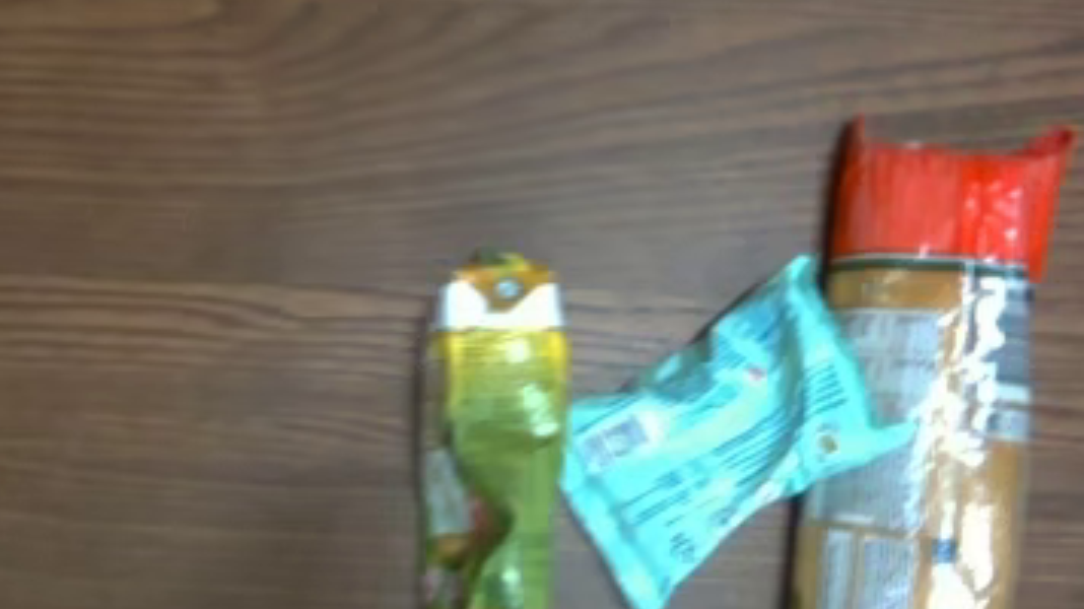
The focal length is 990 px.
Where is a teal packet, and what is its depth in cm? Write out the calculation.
Location: (741, 421)
Endpoints: (584, 526), (851, 357)
Apparent span = sqrt((851 - 584)^2 + (526 - 357)^2) = 316 px
Physical span ≈ 11.6 cm
Distance from the camera = focal length * physical span / apparent span = 990 * 11.6 / 316 = 36.3 cm
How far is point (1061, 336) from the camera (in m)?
0.403
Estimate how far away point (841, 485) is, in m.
0.366
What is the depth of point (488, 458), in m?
0.338
